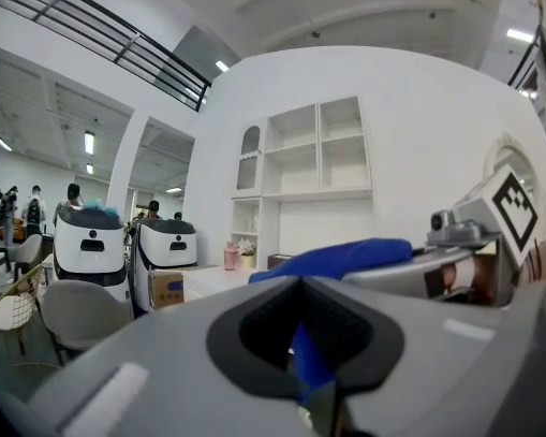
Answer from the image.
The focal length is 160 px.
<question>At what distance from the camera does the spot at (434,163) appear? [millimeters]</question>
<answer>The spot at (434,163) sits about 682 millimeters away.</answer>
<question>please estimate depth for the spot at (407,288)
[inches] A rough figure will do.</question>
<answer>I'd estimate 3 inches.</answer>
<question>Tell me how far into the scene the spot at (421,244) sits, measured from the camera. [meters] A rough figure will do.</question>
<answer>Around 0.74 meters.</answer>
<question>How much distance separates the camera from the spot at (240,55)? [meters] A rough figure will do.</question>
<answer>The depth is 2.70 meters.</answer>
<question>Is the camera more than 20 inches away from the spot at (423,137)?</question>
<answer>Yes</answer>
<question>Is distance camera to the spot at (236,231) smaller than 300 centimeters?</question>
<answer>Yes</answer>
